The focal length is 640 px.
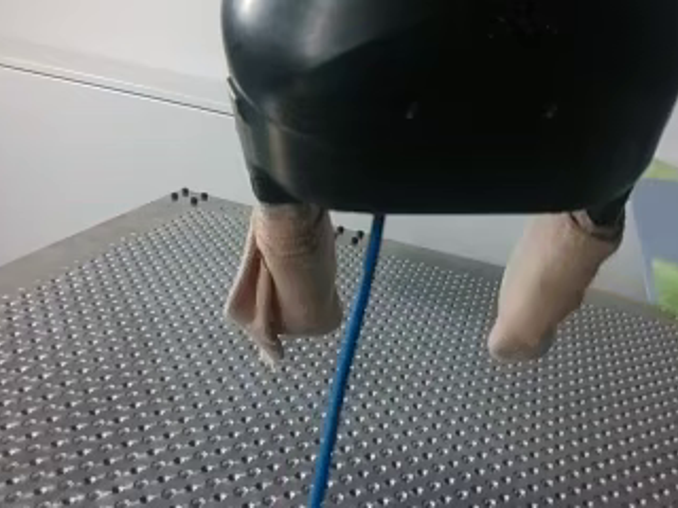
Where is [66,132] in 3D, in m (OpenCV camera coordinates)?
(-0.628, -0.281, 1.558)

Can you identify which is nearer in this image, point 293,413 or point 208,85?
point 293,413

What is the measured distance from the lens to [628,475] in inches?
19.16

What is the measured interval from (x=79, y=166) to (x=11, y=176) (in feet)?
0.677

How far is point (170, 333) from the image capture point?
0.600 meters

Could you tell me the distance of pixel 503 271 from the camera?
856mm

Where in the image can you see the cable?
(344, 358)

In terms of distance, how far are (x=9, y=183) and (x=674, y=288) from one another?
1.524 meters

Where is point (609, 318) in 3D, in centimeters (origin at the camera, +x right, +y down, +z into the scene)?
(32.7, 7.8, 75.8)

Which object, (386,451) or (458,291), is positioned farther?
(458,291)

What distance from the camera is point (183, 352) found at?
1.877ft

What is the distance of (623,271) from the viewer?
1136mm

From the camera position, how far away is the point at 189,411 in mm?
497

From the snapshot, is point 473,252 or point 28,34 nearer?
point 473,252

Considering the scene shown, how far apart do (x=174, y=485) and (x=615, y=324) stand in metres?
0.543

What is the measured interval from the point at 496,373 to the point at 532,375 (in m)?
0.037

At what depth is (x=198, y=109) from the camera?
1439mm

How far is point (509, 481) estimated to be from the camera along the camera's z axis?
466 mm
